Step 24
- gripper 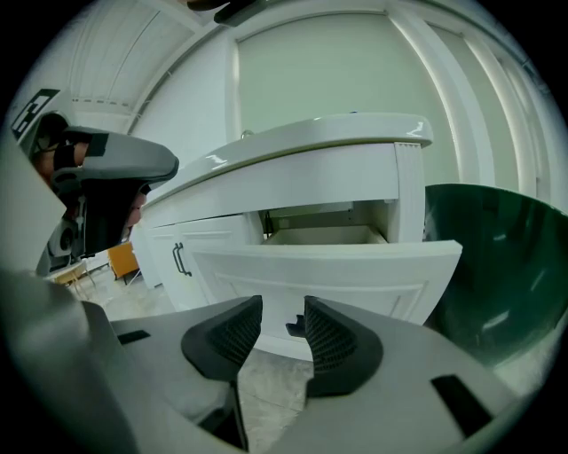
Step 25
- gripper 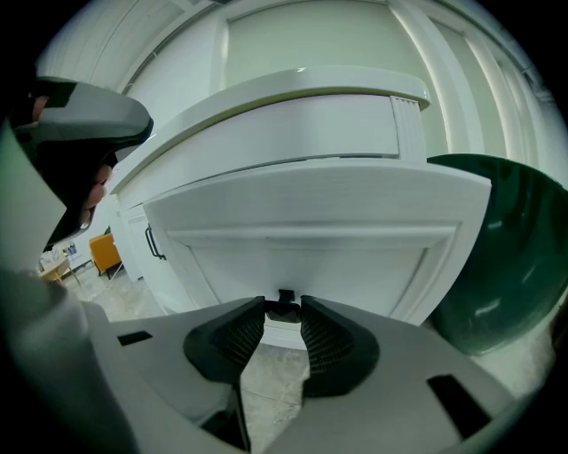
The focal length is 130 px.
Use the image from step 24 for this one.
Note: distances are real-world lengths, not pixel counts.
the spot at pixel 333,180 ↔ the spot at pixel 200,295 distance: 545 mm.
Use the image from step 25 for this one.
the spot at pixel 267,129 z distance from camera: 163 mm.
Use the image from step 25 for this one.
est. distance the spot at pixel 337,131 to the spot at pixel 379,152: 61 mm.
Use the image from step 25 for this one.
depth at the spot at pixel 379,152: 138 mm.
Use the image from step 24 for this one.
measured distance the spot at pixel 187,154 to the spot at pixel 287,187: 1198 mm.
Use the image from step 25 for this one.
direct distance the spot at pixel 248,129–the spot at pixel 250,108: 35 mm.
